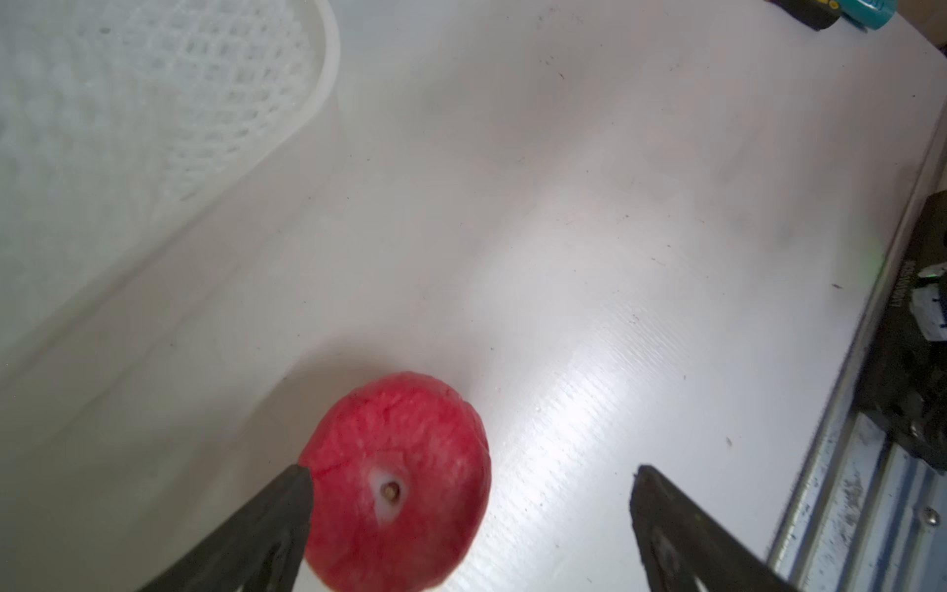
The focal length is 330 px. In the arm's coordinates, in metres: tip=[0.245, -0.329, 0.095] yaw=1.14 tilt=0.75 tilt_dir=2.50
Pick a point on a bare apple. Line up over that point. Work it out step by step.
Bare apple: at (399, 477)
Going straight down, the gripper lands at: (460, 463)
Error right in the picture ≈ -0.021 m
Error up in the picture ≈ -0.004 m
Picture right, in the arm's axes = (cos(yaw), sin(yaw)) = (cos(1.14), sin(1.14)) = (0.418, 0.909)
Picture up, in the arm's axes = (-sin(yaw), cos(yaw)) = (-0.909, 0.418)
Move = error right × picture right + error up × picture up = -0.021 × (0.418, 0.909) + (-0.004) × (-0.909, 0.418) = (-0.005, -0.021) m
New position = tip + move = (0.245, -0.329) + (-0.005, -0.021) = (0.240, -0.350) m
Length of the move = √((-0.005)² + (-0.021)²) = 0.022 m
Lined up before the move (within 0.02 m)? 0.022 ≥ 0.02, so no
